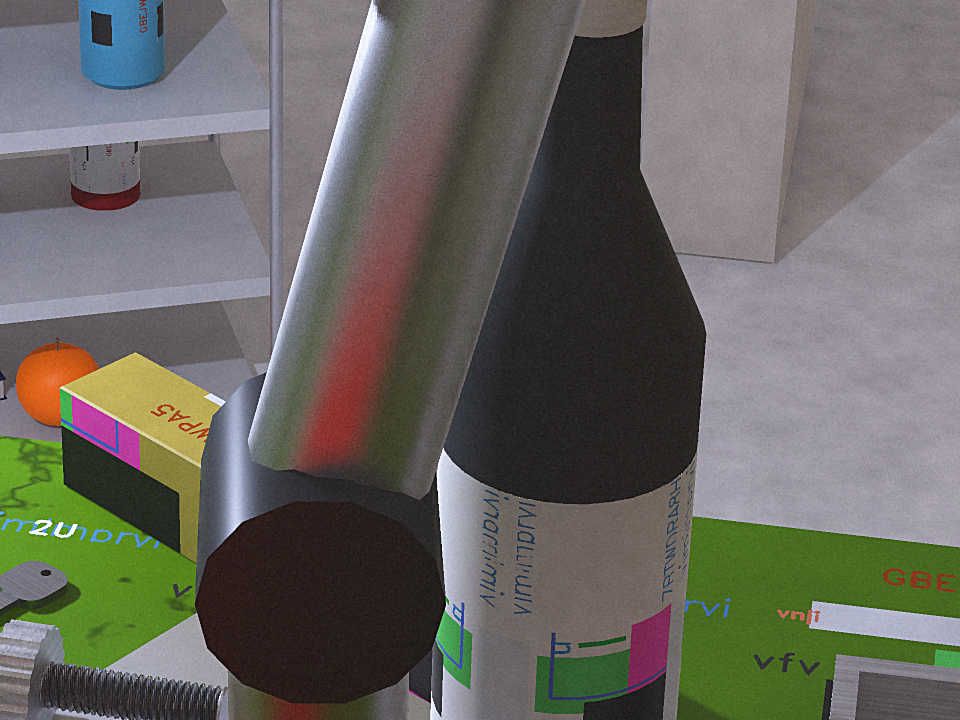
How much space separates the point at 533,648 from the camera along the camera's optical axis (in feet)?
2.990

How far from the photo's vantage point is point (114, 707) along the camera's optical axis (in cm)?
101.4

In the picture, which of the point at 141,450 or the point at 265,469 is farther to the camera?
the point at 141,450

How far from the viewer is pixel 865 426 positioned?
2.519 m

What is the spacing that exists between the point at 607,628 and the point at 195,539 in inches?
9.77

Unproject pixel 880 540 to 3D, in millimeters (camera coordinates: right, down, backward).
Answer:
(147, 66, -1148)

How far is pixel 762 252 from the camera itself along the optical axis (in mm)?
2742

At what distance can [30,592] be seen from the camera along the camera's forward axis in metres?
1.096

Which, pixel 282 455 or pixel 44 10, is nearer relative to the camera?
pixel 282 455

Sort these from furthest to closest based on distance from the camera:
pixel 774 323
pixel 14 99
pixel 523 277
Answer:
pixel 774 323
pixel 14 99
pixel 523 277

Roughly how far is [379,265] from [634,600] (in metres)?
0.211

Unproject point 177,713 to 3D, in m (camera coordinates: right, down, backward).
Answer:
(-0.098, 0.114, -1.009)

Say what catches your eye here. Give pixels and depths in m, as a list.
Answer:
- bolt (89, 689): 1.013 m

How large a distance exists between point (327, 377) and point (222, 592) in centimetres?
6.0

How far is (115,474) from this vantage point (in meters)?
1.135

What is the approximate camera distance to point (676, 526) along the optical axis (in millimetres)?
909

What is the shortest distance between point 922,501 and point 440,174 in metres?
1.749

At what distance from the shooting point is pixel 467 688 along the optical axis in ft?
3.058
